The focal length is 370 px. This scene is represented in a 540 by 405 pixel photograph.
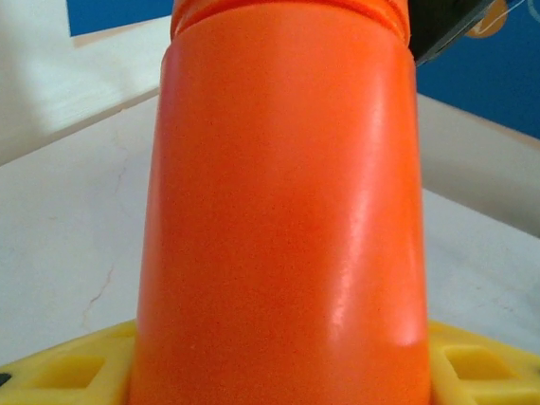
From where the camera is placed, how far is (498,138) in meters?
0.598

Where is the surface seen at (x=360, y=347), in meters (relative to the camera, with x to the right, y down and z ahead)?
(0.014, 0.022, 0.057)

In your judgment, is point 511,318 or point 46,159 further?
point 46,159

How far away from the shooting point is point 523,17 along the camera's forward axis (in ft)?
1.669

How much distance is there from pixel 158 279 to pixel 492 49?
63.8cm

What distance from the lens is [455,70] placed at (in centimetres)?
57.5

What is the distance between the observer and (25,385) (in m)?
0.062

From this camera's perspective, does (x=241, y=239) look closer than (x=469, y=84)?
Yes

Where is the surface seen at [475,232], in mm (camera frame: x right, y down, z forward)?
(312, 46, 565)

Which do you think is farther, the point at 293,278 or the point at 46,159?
the point at 46,159

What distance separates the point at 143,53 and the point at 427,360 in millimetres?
678

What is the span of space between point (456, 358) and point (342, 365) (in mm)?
30

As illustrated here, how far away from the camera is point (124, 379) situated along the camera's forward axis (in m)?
0.064

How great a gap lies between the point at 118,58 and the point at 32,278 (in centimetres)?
38.2

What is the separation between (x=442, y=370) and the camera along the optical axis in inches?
2.55

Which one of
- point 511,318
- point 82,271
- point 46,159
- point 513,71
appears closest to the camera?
point 82,271

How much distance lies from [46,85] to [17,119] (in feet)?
0.191

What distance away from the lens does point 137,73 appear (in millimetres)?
638

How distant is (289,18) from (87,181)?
1.548 feet

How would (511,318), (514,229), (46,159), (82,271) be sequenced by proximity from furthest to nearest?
1. (514,229)
2. (46,159)
3. (511,318)
4. (82,271)

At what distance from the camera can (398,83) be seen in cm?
6.7

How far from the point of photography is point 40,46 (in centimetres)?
45.8

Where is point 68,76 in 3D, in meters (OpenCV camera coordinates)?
(-0.283, -0.177, 0.514)
